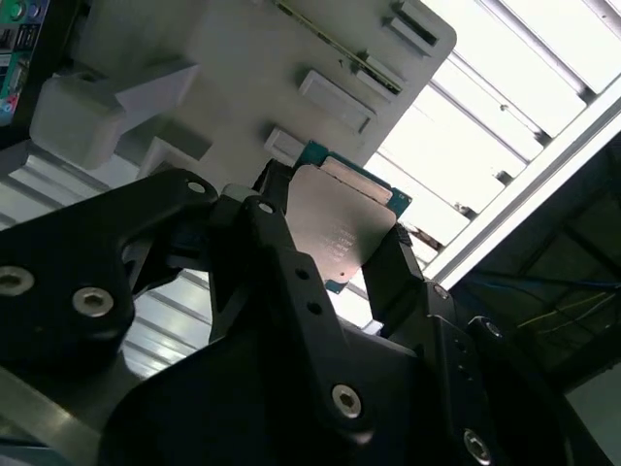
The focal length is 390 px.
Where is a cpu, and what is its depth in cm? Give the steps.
Location: (339, 219)
Opposite edges: (290, 181), (374, 251)
Span in the image = √((374 − 290)² + (251 − 181)²) = 109 px
Real span ≈ 4.3 cm
Distance from the camera = focal length × real span ÷ span in the image = 390 × 4.3 ÷ 109 = 15.4 cm
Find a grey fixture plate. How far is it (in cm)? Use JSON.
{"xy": [223, 68], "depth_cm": 26.9}
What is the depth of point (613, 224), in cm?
121.6
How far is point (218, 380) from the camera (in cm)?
6.6
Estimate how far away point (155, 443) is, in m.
0.053
